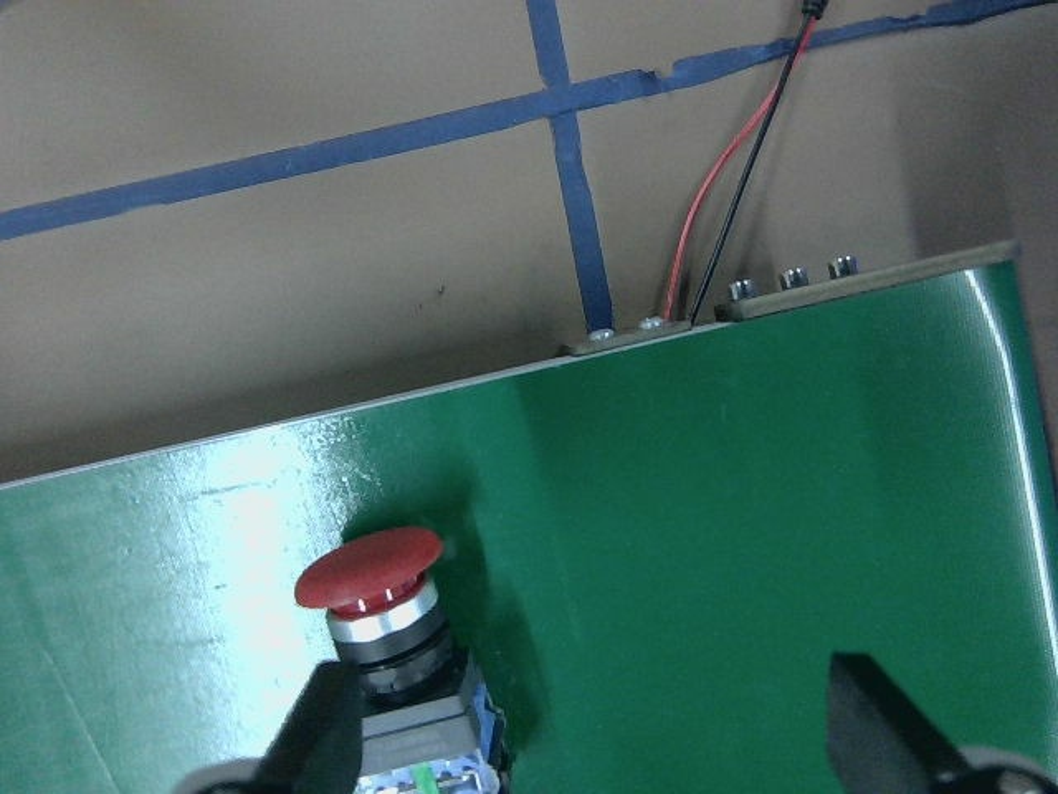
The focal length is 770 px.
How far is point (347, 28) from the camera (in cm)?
27.6
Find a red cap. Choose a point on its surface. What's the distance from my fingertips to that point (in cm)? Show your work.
Where the fingertips would meet: pixel (588, 674), depth: about 16.0 cm
Red cap: pixel (376, 571), depth: about 20.1 cm
Forward = object depth - fingertip depth = 20.1 - 16.0 = 4.1 cm
Right of the fingertips: about -5.3 cm
Down from the fingertips: about -1.2 cm
Straight-line distance = sqrt(forward^2 + right^2 + down^2) = sqrt(4.1^2 + (-5.3)^2 + (-1.2)^2) = 6.8 cm
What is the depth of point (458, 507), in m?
0.217
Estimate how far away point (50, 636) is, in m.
0.225
